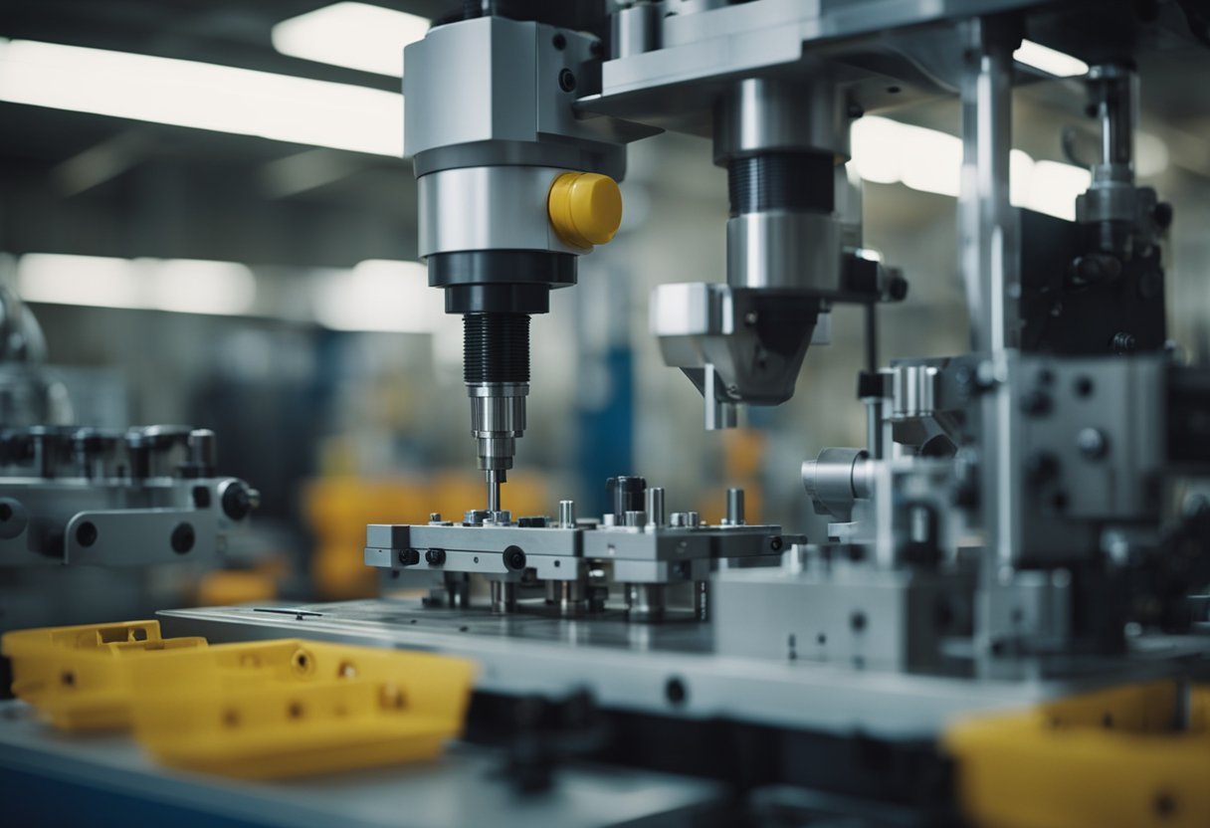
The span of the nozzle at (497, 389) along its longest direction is thirteen centimetres.
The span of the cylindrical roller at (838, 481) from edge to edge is five centimetres.
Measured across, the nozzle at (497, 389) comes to four centimetres.
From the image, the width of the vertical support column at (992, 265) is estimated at three centimetres.
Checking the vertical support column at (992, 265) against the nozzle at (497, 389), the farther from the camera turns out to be the nozzle.
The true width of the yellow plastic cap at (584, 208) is five centimetres.
